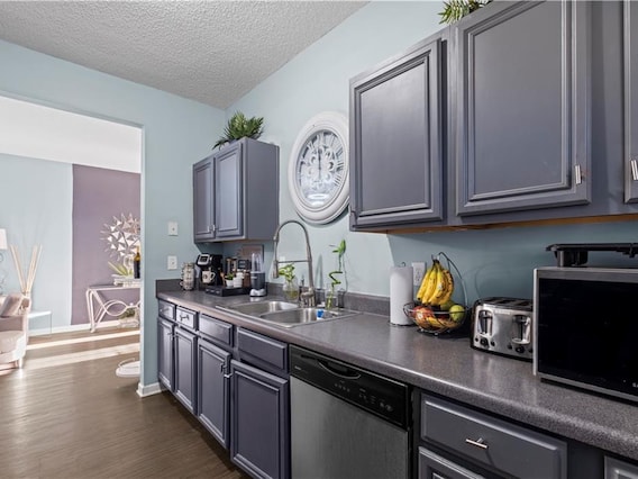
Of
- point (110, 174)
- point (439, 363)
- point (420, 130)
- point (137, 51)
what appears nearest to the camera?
point (439, 363)

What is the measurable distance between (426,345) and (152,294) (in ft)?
8.44

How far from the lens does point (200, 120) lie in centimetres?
334

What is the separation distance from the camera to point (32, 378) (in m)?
3.34

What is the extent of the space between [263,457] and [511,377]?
1.23 metres

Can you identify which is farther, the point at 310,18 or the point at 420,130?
the point at 310,18

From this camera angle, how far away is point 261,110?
2.91 metres

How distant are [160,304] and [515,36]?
3.02 meters

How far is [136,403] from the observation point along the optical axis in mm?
2788

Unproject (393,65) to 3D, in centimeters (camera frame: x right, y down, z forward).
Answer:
(32, -73, 143)

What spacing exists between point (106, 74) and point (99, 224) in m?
3.50

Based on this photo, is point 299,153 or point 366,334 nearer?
point 366,334

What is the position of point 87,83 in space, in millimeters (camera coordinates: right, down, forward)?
(-1860, -1248, 2745)

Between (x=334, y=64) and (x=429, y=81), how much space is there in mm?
1119

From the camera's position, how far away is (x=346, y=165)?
81.6 inches

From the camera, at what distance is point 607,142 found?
890mm

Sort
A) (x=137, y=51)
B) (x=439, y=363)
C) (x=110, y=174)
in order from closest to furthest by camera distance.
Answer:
(x=439, y=363), (x=137, y=51), (x=110, y=174)

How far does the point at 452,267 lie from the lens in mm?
1568

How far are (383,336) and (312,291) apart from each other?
0.84 meters

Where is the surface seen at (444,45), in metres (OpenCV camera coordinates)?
(0.48, -0.73, 1.28)

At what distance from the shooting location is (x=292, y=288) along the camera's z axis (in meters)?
2.31

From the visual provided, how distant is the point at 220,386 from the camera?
77.6 inches

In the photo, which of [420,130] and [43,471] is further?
[43,471]
